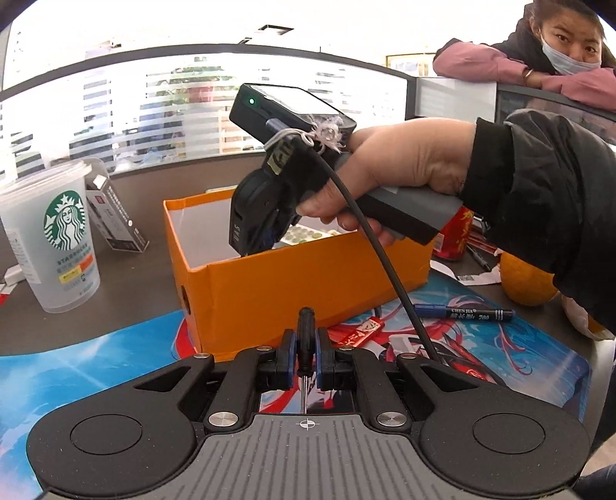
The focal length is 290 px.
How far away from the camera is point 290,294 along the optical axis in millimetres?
241

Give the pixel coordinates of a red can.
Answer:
(454,239)

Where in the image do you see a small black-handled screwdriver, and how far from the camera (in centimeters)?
(306, 331), 13.2 centimeters

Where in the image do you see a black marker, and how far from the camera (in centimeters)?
[466,312], 30.3 centimeters

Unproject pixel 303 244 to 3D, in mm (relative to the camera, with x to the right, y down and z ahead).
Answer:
(-4, -17, 227)

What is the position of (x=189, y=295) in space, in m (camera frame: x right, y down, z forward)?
(-0.090, 0.022, 0.201)

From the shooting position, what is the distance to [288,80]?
490 mm

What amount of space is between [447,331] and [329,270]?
15.8 centimetres

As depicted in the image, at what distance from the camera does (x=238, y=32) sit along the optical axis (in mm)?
3518

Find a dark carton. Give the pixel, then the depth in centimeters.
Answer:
[116, 219], 36.2 centimeters

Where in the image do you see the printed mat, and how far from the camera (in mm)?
(481, 346), 267 mm

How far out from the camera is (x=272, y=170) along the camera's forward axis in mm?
203

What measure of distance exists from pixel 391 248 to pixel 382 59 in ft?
17.404

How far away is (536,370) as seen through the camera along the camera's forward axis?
0.742 feet

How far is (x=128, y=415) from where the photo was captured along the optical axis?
5.2 cm

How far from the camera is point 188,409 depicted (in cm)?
6.7

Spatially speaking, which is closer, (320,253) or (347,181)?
(347,181)

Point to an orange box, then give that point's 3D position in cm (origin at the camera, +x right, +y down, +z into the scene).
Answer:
[270,285], at (-3.1, 1.5, 22.6)

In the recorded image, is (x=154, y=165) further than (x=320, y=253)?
Yes

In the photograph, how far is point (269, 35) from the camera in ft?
12.508

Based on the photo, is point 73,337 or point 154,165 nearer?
point 73,337

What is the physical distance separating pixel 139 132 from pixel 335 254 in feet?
1.362

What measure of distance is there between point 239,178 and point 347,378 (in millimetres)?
504
